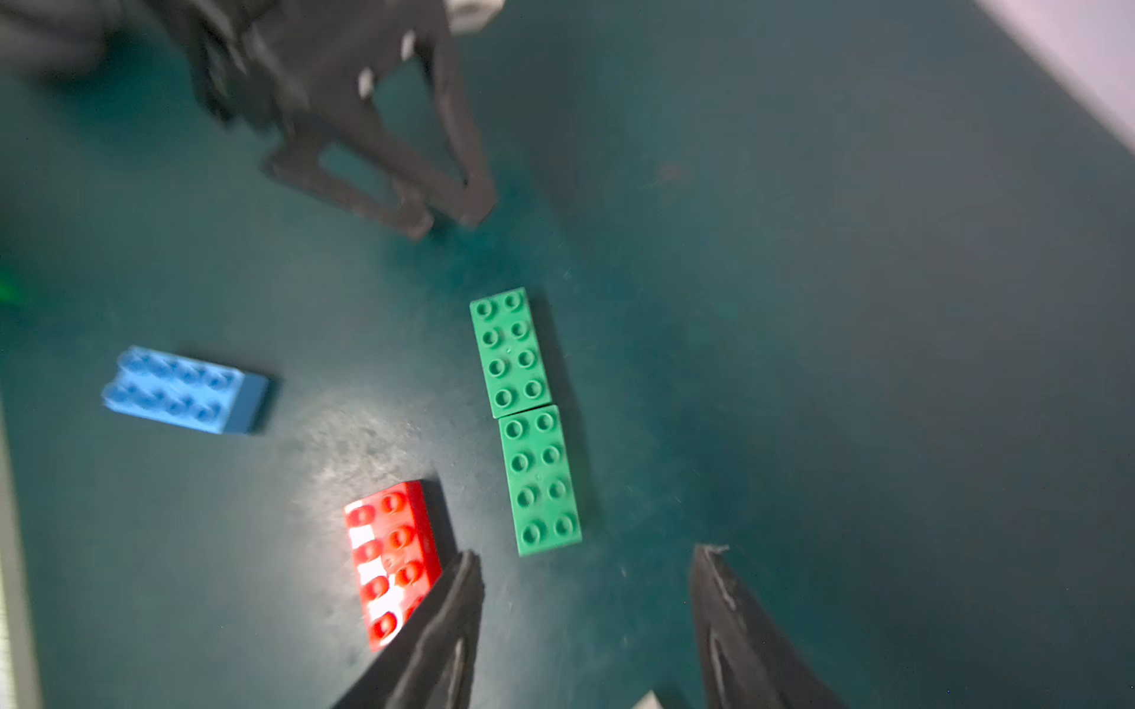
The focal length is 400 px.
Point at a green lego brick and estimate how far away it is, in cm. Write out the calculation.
Location: (541, 493)
Edge pixels: (508, 485), (571, 474)
Apparent span = sqrt((571 - 508)^2 + (485 - 474)^2) = 64 px
Actual span ≈ 3.4 cm
Depth = focal length * actual span / apparent span = 400 * 3.4 / 64 = 21.2 cm
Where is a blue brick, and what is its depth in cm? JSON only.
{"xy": [175, 390], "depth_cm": 22.1}
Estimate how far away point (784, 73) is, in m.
0.310
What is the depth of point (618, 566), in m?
0.221
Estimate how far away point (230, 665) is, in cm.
20.7
